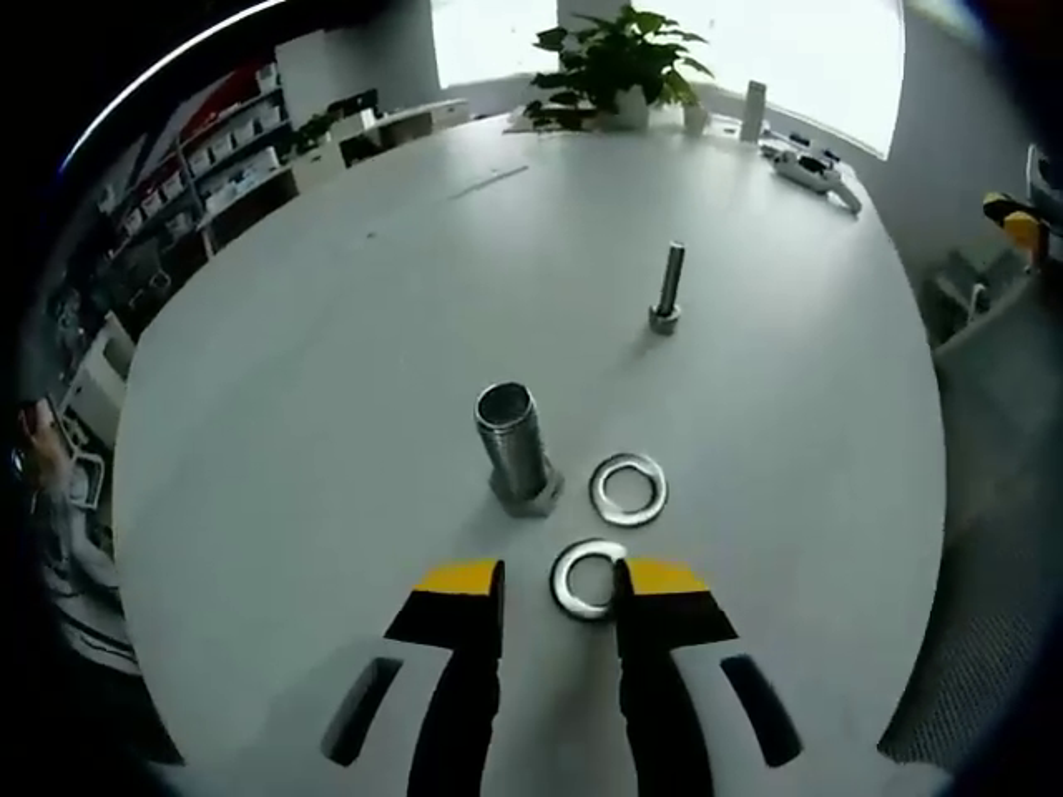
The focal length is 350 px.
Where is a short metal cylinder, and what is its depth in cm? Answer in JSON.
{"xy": [507, 422], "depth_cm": 10.7}
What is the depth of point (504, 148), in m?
0.526
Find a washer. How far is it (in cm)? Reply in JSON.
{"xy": [610, 513], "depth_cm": 14.8}
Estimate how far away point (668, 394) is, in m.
0.186
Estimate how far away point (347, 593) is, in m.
0.127
